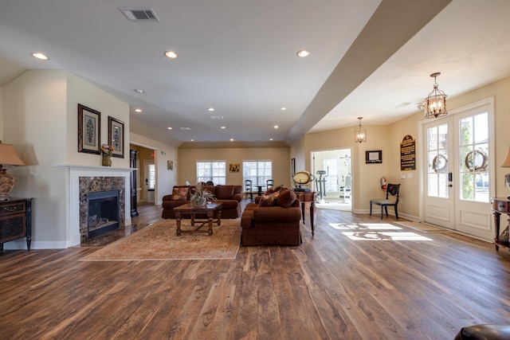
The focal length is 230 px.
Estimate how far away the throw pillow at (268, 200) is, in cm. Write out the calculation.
Edges: (258, 202), (277, 198)
True span ≈ 33.4 cm
Apparent span = √((277 − 258)² + (202 − 198)²) = 19 px
Distance = focal length × true span ÷ apparent span = 230 × 33.4 ÷ 19 = 404.3 cm
